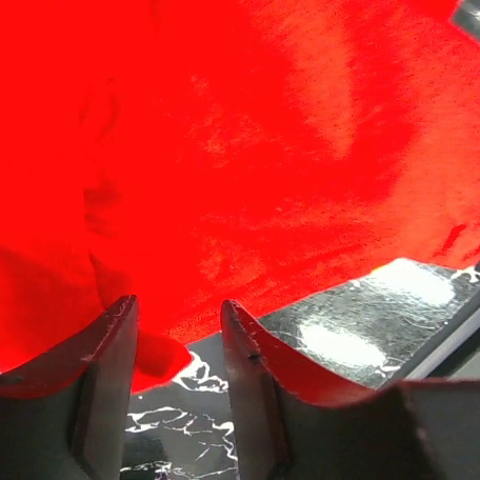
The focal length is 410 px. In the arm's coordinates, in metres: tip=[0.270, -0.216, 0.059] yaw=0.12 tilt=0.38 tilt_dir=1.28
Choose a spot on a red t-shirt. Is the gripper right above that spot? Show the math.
Red t-shirt: at (58, 157)
Spot straight below the gripper: (167, 257)
Offset right in the picture ≈ -0.041 m
Offset up in the picture ≈ 0.046 m
Picture right, in the arm's axes = (cos(yaw), sin(yaw)) = (cos(0.12), sin(0.12)) = (0.993, 0.120)
Picture up, in the arm's axes = (-sin(yaw), cos(yaw)) = (-0.120, 0.993)
Move = offset right · picture right + offset up · picture up = -0.041 · (0.993, 0.120) + 0.046 · (-0.120, 0.993) = (-0.046, 0.041) m
New position = tip + move = (0.270, -0.216) + (-0.046, 0.041) = (0.224, -0.175) m
Distance to move = √((-0.046)² + 0.041²) = 0.062 m
Lined up (within 0.02 m)? 0.062 ≥ 0.02, so no
